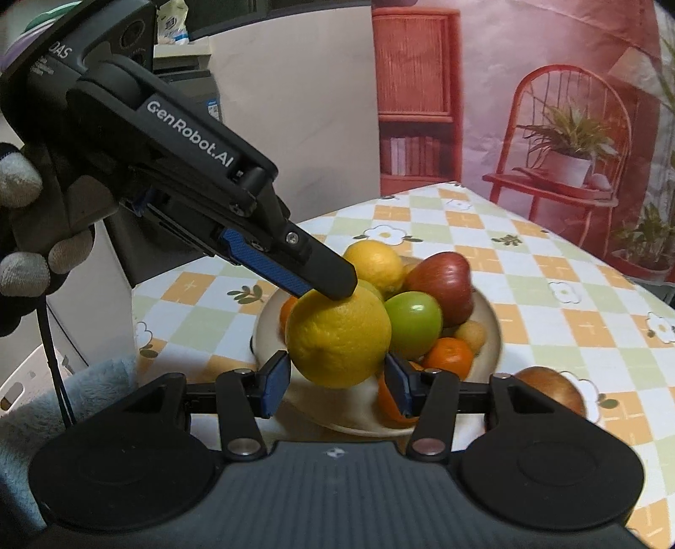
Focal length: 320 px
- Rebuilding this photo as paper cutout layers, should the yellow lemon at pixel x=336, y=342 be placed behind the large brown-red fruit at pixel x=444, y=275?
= no
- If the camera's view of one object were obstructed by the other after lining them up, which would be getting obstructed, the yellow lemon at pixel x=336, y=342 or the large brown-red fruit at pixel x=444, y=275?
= the large brown-red fruit
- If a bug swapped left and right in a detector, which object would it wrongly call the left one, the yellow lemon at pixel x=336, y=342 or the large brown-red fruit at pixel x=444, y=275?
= the large brown-red fruit
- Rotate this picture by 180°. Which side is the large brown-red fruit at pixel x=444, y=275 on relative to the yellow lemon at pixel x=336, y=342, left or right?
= left
